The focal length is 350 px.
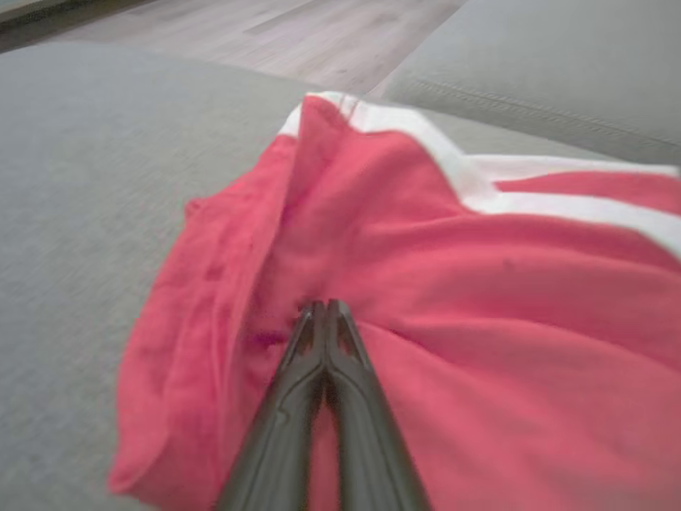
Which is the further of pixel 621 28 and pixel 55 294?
pixel 621 28

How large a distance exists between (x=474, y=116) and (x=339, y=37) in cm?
139.8

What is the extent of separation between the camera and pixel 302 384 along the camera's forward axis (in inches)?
2.76

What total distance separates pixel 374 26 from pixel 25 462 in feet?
6.32

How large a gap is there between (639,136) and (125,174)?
43.7 centimetres

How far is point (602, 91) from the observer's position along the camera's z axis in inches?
14.59

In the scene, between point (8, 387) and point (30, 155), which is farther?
point (30, 155)

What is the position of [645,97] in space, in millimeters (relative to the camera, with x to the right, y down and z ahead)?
(302, -156, 361)

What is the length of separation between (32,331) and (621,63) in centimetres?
55.6

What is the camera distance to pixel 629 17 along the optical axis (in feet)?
1.65

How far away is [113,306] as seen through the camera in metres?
0.13

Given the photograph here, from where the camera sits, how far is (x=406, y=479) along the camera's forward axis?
52mm

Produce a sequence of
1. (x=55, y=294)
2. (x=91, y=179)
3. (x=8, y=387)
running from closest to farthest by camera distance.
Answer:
(x=8, y=387)
(x=55, y=294)
(x=91, y=179)

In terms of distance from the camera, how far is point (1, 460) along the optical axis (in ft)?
0.31

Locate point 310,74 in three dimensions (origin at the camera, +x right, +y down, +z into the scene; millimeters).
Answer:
(-107, -629, 1264)

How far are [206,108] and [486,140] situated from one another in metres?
0.19

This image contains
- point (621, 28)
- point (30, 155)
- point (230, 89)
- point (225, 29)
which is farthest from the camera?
point (225, 29)

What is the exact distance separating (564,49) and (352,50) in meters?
1.19

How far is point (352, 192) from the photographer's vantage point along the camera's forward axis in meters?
0.11

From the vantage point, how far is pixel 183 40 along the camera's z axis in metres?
1.53

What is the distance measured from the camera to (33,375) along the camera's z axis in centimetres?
11.2

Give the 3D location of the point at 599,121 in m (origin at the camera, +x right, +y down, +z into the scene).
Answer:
(0.252, -0.131, 0.356)

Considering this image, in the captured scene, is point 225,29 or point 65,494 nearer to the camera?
point 65,494
